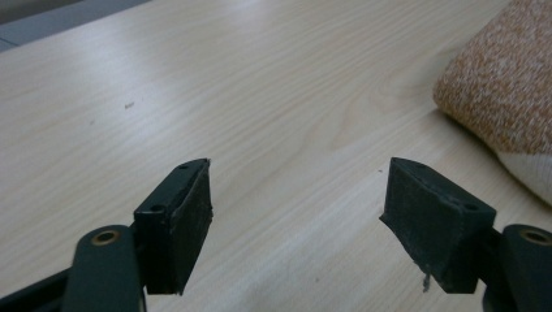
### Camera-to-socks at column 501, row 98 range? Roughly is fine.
168 mm

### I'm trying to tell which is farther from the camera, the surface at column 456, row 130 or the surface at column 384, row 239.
the surface at column 456, row 130

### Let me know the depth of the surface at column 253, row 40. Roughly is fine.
302 mm

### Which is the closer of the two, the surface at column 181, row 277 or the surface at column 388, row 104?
the surface at column 181, row 277

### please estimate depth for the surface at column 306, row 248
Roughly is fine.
156 mm

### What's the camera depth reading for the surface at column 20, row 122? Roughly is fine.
241 mm

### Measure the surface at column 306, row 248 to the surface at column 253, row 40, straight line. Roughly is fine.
232 mm

